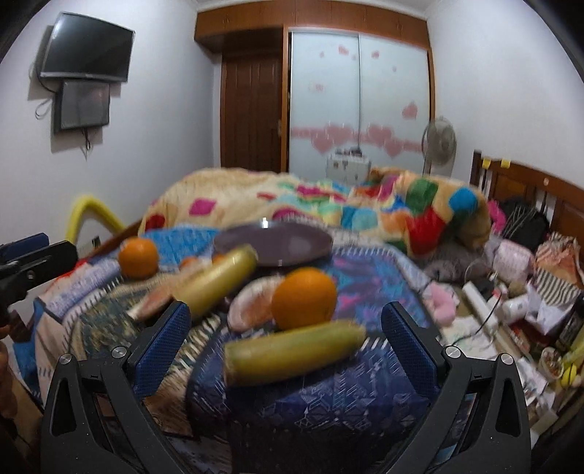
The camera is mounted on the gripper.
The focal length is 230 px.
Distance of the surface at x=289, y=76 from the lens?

The surface at x=289, y=76 is at a depth of 1.752 m.

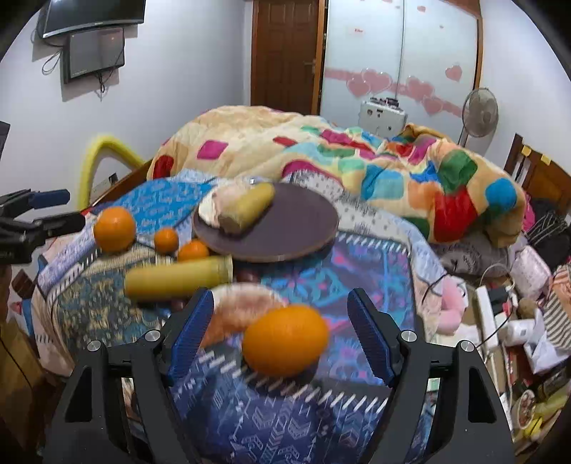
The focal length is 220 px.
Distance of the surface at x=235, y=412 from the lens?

The surface at x=235, y=412 is at a depth of 0.122 m.

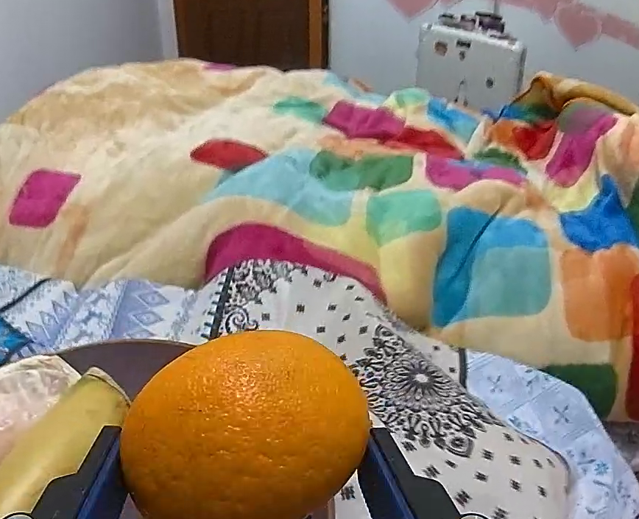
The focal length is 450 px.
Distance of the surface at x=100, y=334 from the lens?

The surface at x=100, y=334 is at a depth of 0.343 m.

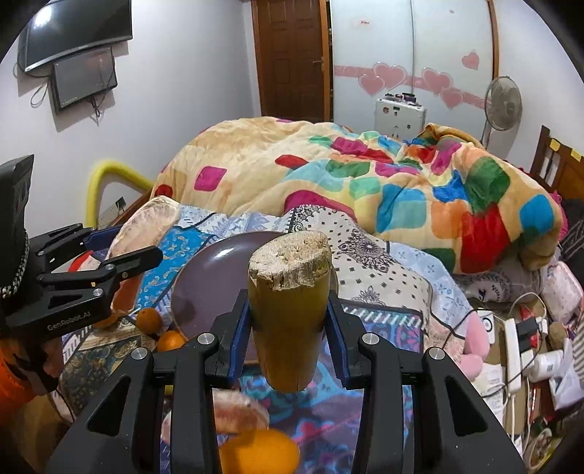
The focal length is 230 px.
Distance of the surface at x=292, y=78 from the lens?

The surface at x=292, y=78 is at a depth of 2.058 m.

